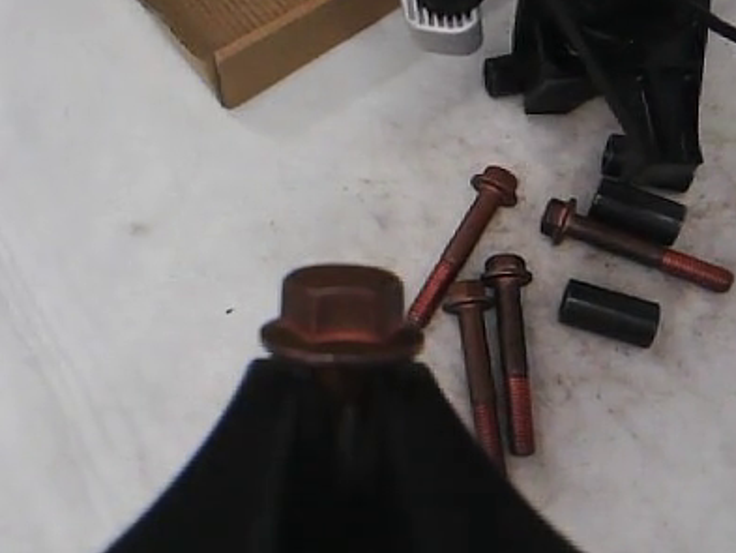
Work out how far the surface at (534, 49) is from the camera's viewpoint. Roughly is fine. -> Seen from the camera, the surface at (534, 49) lies at a depth of 15 inches.
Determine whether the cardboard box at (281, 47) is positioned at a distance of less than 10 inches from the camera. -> No.
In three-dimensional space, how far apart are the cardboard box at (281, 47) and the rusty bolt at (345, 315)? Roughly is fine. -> The segment joining the cardboard box at (281, 47) and the rusty bolt at (345, 315) has a length of 12 inches.
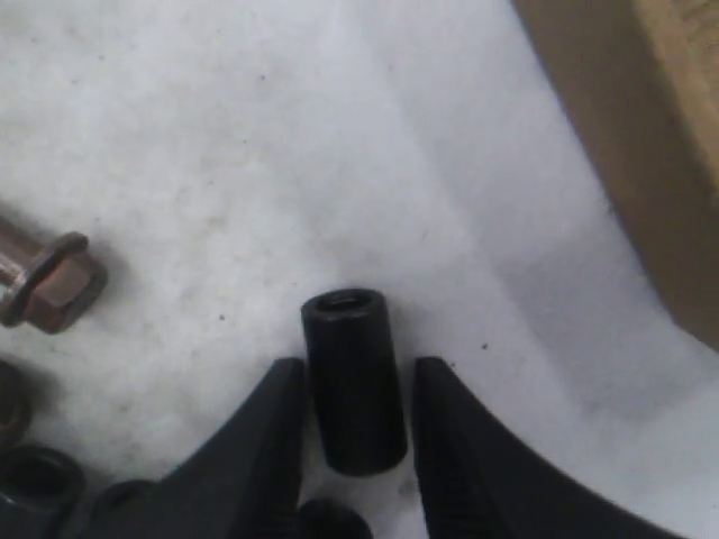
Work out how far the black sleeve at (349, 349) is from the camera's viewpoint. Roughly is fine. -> Seen from the camera, the black sleeve at (349, 349) lies at a depth of 4 inches.
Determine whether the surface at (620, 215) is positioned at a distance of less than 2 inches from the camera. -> No.
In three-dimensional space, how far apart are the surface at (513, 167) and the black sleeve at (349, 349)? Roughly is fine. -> The segment joining the surface at (513, 167) and the black sleeve at (349, 349) has a length of 2 inches.
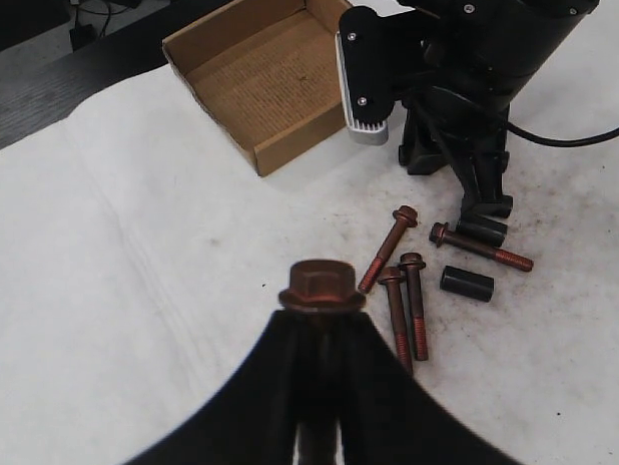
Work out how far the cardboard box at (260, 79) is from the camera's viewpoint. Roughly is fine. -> Seen from the camera, the cardboard box at (260, 79) lies at a depth of 18 inches.
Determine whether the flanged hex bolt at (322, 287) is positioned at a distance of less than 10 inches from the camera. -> Yes.
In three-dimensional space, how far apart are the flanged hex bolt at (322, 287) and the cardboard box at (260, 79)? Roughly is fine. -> The segment joining the flanged hex bolt at (322, 287) and the cardboard box at (260, 79) has a length of 15 inches.
